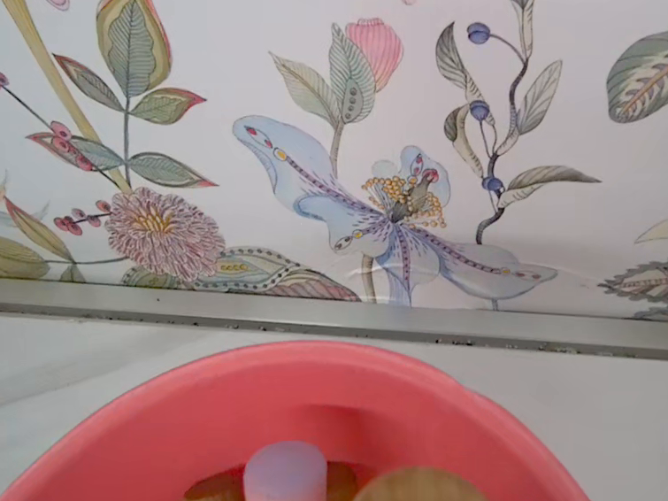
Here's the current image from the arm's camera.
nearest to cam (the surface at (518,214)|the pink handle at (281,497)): The pink handle at (281,497)
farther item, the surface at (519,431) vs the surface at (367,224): The surface at (367,224)
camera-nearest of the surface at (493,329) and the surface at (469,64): The surface at (469,64)
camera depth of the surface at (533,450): 7 inches
